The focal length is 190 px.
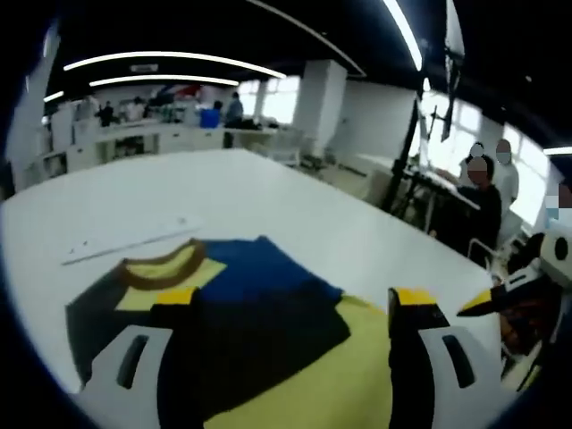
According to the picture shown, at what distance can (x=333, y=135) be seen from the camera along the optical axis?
4.229m

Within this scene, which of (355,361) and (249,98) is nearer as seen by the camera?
(355,361)

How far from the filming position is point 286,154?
243.2 cm

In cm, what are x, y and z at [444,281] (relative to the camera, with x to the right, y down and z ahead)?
(28.9, 13.5, 25.8)

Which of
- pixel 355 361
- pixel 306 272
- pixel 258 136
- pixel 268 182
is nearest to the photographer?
pixel 355 361

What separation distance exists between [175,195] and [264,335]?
14.18 inches

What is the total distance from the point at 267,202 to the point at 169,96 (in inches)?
232.99

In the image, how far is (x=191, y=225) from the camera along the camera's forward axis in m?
0.289

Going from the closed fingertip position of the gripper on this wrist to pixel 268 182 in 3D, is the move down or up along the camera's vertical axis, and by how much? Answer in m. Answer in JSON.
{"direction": "up", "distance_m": 0.131}

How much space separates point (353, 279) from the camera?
0.250 m

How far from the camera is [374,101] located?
3687 millimetres

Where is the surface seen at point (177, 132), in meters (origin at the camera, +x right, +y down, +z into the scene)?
(-1.221, -0.817, 1.615)

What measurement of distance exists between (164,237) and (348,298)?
0.915 feet

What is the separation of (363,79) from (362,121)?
3.765 ft

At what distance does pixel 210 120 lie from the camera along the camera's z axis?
2.003 m

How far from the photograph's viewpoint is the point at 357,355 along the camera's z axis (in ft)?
0.466

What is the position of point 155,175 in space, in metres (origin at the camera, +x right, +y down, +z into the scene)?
(-0.408, -0.103, 0.452)

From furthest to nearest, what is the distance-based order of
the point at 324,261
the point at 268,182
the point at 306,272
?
the point at 268,182 → the point at 324,261 → the point at 306,272

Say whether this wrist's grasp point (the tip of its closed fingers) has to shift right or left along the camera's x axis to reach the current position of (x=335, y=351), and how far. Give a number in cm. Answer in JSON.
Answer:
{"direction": "right", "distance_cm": 4.4}

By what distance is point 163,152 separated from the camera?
1582 millimetres

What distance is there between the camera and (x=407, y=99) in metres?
3.179

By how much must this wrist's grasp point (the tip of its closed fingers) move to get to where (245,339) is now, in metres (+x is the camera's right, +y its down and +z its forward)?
(-0.042, 0.069, 0.019)

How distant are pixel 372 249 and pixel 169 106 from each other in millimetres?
5577

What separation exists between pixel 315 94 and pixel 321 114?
0.548m

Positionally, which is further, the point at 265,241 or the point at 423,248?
the point at 423,248

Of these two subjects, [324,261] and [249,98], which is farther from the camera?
[249,98]

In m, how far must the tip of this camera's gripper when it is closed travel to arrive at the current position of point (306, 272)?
0.122
